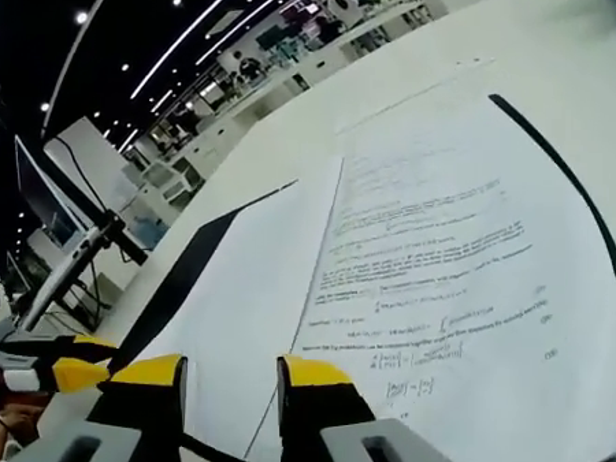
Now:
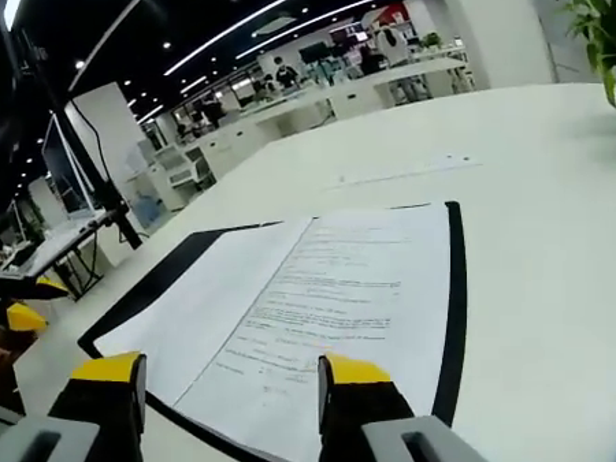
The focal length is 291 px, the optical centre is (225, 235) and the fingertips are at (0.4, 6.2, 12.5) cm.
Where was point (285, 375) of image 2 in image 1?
[416, 356]
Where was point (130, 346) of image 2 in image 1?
[167, 351]
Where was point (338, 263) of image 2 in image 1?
[406, 185]
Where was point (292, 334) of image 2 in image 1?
[397, 291]
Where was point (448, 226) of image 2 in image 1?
[506, 114]
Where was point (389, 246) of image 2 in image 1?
[453, 151]
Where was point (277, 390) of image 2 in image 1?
[414, 384]
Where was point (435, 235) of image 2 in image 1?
[497, 126]
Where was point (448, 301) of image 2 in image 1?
[568, 179]
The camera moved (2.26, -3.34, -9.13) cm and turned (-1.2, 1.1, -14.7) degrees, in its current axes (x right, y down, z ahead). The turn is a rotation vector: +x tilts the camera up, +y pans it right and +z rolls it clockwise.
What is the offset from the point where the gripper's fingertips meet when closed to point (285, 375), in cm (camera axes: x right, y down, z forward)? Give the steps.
In image 1: (416, 356)
Lens distortion: too large to triangulate
Estimated depth: about 19.3 cm
Right of the camera: about 4.4 cm
Down from the camera: about 10.3 cm
From the fingertips = (right, down, depth) - fingertips = (4.4, 10.3, 19.3) - (0.4, 6.2, 12.5) = (4.0, 4.1, 6.8) cm
Would closing now pinch that exact spot? no
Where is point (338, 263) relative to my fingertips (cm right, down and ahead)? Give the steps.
In image 1: (406, 185)
Lens distortion: too large to triangulate
Estimated depth: about 27.8 cm
Right of the camera: about 11.5 cm
Down from the camera: about 2.8 cm
From the fingertips = (right, down, depth) - fingertips = (11.5, 2.8, 27.8) - (0.4, 6.2, 12.5) = (11.1, -3.4, 15.3) cm
Would closing now pinch that exact spot? no
